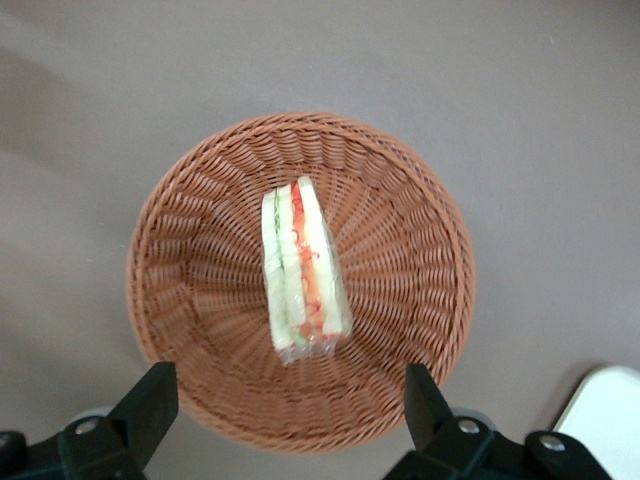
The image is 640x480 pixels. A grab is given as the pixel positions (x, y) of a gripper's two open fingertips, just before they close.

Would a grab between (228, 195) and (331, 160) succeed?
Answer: No

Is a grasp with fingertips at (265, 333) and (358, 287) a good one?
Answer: Yes

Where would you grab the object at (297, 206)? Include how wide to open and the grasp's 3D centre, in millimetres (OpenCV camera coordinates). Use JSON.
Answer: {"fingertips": [[255, 266], [344, 248]], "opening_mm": 67, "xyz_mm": [-17, 9, 286]}

